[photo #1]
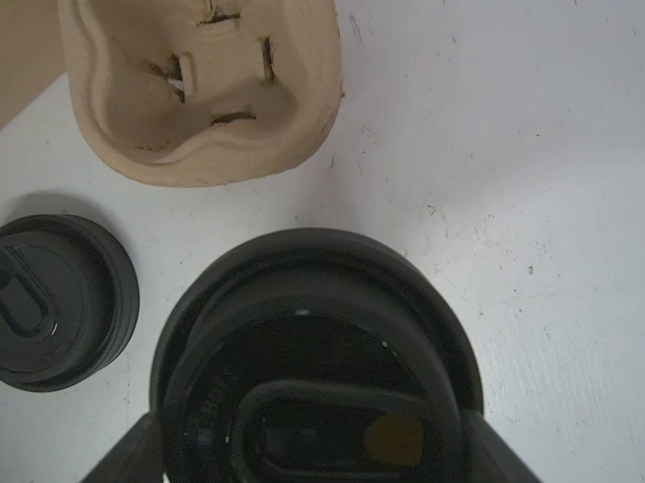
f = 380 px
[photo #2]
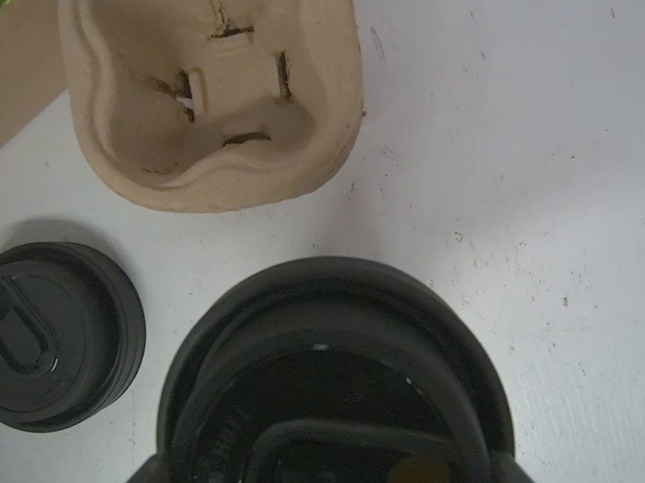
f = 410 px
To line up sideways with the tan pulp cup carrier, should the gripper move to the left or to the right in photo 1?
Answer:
left
